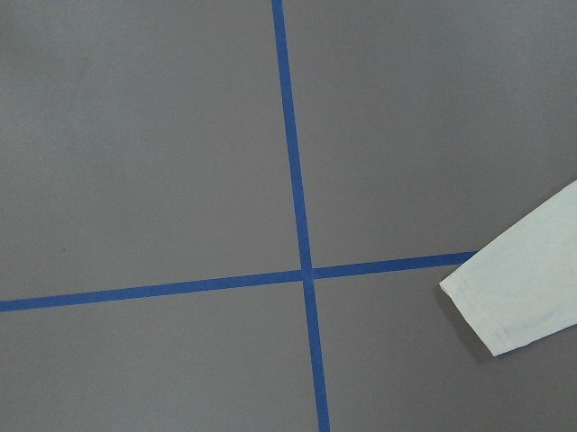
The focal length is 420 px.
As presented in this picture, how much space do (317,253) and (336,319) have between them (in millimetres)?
61

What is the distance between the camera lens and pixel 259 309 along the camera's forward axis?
1.236ft

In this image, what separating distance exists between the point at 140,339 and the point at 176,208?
0.406ft

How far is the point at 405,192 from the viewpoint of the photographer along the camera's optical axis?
0.376 meters

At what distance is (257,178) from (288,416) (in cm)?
21.4

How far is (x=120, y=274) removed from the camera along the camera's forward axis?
1.267 feet

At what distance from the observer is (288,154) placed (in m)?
0.384

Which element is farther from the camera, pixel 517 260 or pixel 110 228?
pixel 110 228

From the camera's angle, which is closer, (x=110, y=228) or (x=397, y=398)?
(x=397, y=398)

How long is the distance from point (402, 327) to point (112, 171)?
0.987 ft

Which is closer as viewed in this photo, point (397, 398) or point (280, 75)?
point (397, 398)

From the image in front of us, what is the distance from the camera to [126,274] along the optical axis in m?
0.386

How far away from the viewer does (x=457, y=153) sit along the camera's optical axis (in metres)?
0.376

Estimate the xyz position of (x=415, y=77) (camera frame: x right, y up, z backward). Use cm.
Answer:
(11.5, 12.9, -38.3)

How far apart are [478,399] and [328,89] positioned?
0.304 metres

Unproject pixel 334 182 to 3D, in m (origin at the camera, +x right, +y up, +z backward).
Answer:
(0.042, 0.033, -0.380)

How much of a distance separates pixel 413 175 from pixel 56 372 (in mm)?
372

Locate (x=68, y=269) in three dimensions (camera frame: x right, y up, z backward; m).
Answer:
(-0.205, -0.048, -0.389)

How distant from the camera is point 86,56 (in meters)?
0.402

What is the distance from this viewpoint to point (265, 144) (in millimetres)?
386

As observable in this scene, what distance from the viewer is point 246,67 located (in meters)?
0.392
